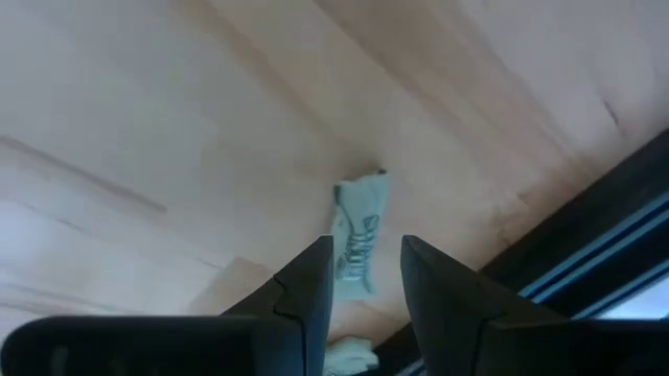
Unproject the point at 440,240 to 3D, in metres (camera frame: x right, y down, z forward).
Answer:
(0.046, 0.022, 0.149)

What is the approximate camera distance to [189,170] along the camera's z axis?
10.6cm

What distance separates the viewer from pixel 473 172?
129 millimetres

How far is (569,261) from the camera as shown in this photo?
0.146 metres

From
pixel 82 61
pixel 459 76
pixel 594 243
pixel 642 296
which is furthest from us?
pixel 642 296

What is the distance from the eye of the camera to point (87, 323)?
35 millimetres

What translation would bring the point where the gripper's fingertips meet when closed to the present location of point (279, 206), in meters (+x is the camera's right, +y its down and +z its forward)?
(-0.031, -0.013, 0.012)

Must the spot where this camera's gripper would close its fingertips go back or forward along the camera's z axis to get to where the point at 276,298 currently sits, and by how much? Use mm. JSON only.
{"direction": "back", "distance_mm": 44}

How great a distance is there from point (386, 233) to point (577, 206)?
3.41 inches

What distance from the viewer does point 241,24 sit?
0.085 m

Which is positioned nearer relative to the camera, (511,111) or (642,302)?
(511,111)

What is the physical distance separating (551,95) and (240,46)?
0.102 m

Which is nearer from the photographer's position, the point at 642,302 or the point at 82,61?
the point at 82,61

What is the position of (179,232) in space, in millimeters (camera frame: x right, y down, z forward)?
(-55, 15, 120)

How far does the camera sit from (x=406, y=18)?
92 millimetres

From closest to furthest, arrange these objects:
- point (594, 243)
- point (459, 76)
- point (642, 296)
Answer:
point (459, 76) → point (594, 243) → point (642, 296)

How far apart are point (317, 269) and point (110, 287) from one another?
9.8 centimetres

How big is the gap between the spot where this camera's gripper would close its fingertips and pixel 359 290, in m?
0.039

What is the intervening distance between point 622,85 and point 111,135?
0.168 meters

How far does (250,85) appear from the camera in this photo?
94mm

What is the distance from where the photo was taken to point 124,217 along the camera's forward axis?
112mm

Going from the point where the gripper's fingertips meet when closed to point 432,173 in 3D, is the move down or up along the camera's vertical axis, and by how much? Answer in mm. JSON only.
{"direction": "up", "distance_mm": 25}

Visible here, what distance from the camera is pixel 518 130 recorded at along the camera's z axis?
0.121 meters

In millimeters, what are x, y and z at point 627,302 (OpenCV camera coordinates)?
(154, 59, 177)

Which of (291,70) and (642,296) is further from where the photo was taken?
(642,296)

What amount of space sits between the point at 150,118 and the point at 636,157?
18.2 cm
